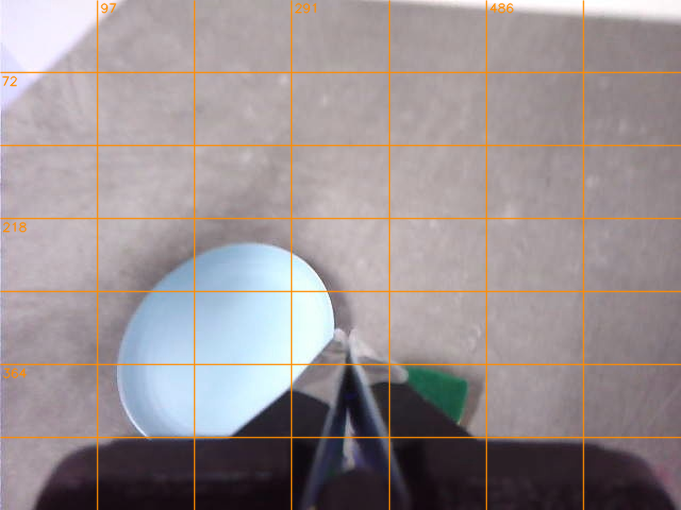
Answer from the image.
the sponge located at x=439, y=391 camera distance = 363 millimetres
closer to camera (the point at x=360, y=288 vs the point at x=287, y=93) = the point at x=360, y=288
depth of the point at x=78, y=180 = 625 millimetres
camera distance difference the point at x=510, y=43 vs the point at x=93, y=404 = 179 millimetres
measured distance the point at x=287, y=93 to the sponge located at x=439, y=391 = 456 millimetres
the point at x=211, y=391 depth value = 427 millimetres
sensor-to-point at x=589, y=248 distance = 443 millimetres
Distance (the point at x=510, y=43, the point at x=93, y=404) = 631 millimetres
